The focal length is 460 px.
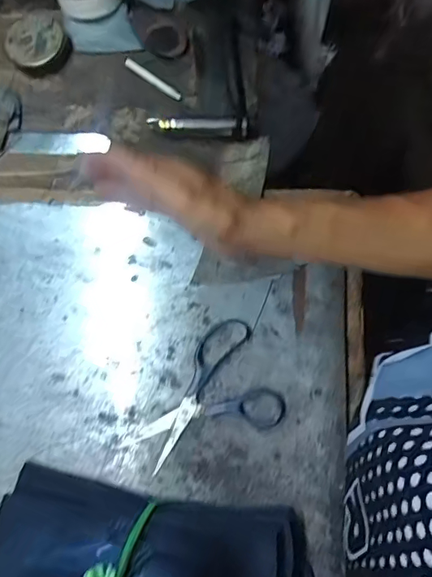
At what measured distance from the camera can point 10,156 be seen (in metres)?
0.574

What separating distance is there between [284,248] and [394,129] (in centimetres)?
131.9

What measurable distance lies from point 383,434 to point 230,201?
214 mm

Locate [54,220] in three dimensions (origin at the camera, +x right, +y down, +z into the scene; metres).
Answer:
(-0.187, -0.078, 0.532)

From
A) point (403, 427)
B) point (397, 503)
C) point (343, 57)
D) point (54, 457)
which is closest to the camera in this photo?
point (397, 503)

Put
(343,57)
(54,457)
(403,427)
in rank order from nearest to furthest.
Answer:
(403,427) < (54,457) < (343,57)

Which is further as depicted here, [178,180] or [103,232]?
[103,232]

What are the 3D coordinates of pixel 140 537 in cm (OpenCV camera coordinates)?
(-6.4, 21.3, 39.6)

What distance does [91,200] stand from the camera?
52.8 cm

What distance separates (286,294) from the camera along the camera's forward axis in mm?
496

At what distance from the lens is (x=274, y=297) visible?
1.629 feet

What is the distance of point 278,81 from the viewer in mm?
893

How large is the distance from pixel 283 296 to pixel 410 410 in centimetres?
17.8

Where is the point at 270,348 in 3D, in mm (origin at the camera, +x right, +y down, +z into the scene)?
(57, 63, 488)

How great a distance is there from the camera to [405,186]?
1607 millimetres

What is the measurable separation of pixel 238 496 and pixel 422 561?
8.68 inches

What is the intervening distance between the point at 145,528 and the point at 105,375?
159 mm

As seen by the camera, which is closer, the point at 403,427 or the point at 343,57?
the point at 403,427

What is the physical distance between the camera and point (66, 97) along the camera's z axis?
23.15 inches

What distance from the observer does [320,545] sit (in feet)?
1.481

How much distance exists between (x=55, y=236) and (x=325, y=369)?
0.334m

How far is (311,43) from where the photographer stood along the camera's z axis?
2.913ft
